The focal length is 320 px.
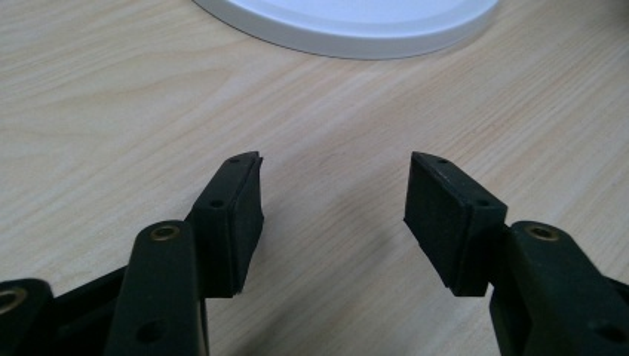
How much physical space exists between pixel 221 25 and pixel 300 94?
5.4 cm

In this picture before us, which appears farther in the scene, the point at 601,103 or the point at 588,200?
the point at 601,103

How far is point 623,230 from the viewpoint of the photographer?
12.7 centimetres

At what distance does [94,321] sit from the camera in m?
0.063

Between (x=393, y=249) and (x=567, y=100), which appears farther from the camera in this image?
(x=567, y=100)

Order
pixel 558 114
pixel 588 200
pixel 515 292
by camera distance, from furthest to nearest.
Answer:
pixel 558 114
pixel 588 200
pixel 515 292

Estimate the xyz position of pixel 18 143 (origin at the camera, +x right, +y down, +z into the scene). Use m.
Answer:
(-0.106, -0.013, 0.115)

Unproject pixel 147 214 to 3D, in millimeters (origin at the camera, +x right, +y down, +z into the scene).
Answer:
(-56, 12, 109)

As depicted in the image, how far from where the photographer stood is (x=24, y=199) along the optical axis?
10.6cm

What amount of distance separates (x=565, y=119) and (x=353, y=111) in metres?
0.103

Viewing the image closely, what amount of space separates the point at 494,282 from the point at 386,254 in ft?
0.136

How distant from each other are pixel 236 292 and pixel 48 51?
137mm

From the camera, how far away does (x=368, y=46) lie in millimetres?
147

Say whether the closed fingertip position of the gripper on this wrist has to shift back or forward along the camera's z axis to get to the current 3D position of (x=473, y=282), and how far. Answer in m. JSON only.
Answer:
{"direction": "back", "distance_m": 0.033}

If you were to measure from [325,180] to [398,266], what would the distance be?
4.0 cm

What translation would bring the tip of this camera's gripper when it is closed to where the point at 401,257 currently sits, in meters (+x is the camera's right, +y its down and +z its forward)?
(0.020, 0.026, 0.000)

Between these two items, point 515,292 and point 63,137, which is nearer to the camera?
point 515,292

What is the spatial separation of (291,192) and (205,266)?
49mm

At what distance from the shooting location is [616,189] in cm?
13.6

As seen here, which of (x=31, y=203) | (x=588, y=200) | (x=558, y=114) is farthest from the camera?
(x=558, y=114)

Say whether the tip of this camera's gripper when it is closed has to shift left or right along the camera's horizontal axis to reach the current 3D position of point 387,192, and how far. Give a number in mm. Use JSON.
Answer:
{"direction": "right", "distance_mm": 18}

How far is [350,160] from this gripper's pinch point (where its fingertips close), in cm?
1.8

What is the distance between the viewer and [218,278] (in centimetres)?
7.5

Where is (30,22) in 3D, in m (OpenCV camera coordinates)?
(-0.124, -0.068, 0.140)

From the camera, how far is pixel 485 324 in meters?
0.105

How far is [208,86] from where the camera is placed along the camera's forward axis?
0.136 m

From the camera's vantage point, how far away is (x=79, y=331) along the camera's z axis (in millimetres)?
61
